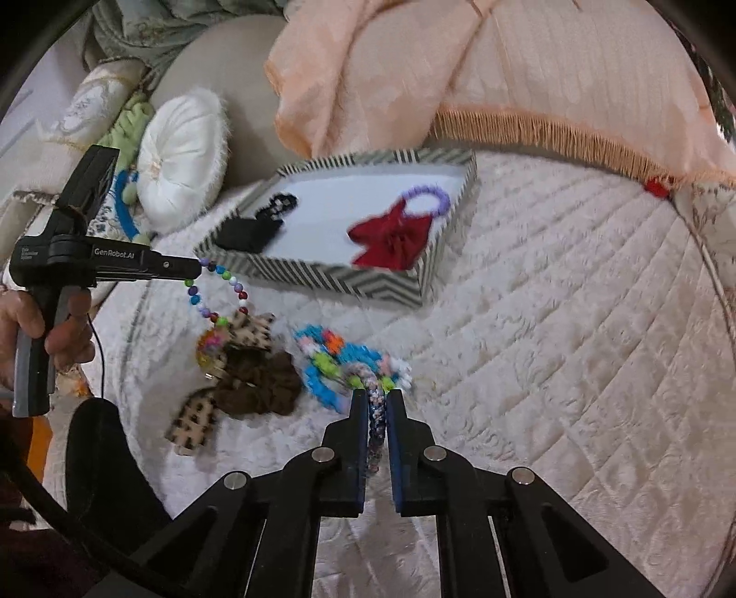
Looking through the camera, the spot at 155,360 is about 27 cm away.
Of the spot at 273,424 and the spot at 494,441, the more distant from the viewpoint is the spot at 273,424.
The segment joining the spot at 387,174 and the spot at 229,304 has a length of 27 cm.
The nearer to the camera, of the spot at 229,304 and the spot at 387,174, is the spot at 229,304.
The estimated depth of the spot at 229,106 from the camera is 45 cm.
